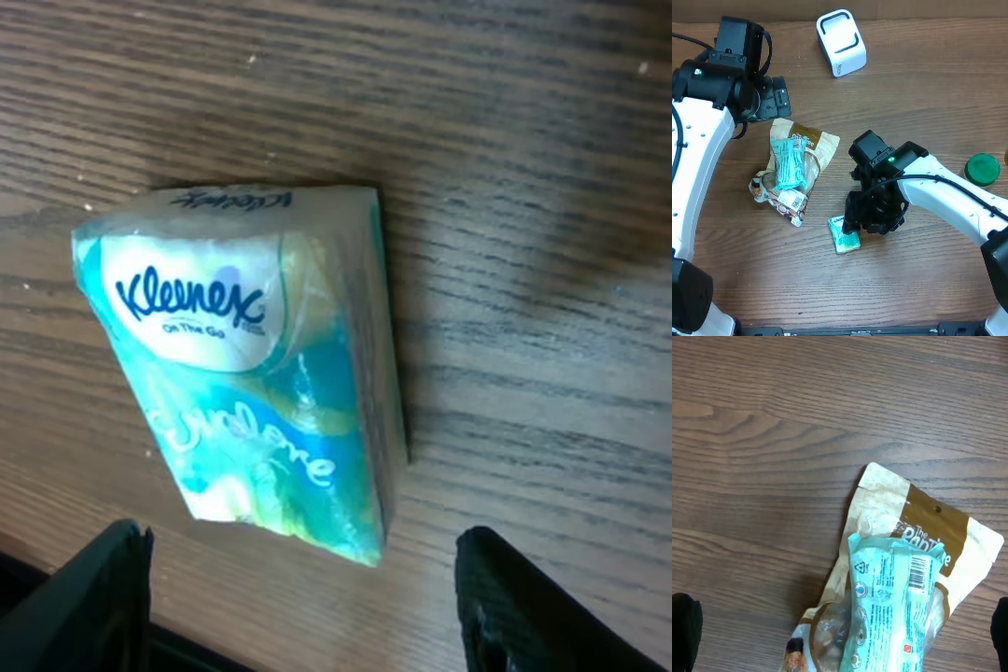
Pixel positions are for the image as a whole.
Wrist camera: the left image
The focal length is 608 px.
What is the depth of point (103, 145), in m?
0.125
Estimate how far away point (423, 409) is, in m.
0.133
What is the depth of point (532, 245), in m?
0.103
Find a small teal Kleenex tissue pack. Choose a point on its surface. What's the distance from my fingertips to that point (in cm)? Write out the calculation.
Where the fingertips would meet: pixel (318, 555), depth: about 9.5 cm
Small teal Kleenex tissue pack: pixel (251, 373), depth: about 10.5 cm
Ahead = object depth - fingertip depth = 10.5 - 9.5 = 1.0 cm
Right of the fingertips: about -1.2 cm
Down from the fingertips: about -2.8 cm
Distance = sqrt(ahead^2 + right^2 + down^2) = sqrt(1.0^2 + (-1.2)^2 + (-2.8)^2) = 3.2 cm
